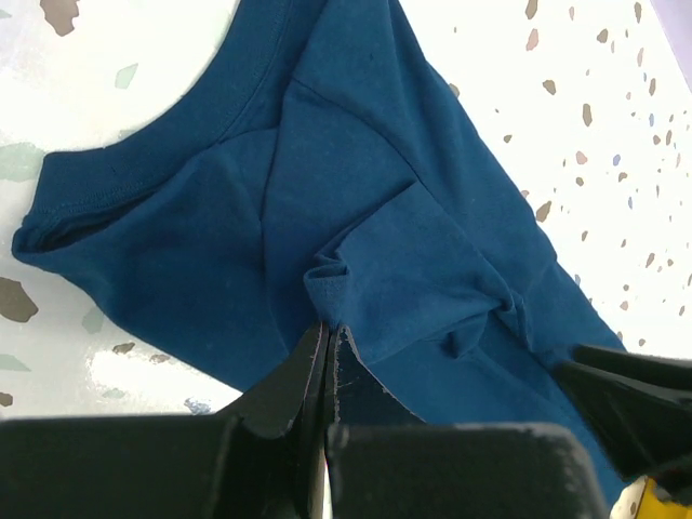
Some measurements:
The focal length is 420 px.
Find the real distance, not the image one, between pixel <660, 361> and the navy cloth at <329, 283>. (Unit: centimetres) 26.7 centimetres.
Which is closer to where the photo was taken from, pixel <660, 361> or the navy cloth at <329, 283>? The navy cloth at <329, 283>.
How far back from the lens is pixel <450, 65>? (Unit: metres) 0.272 metres.
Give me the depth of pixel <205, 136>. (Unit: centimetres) 19.1 centimetres.
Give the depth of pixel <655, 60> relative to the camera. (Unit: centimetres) 42.6 centimetres.
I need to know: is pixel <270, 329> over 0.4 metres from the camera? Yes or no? No.
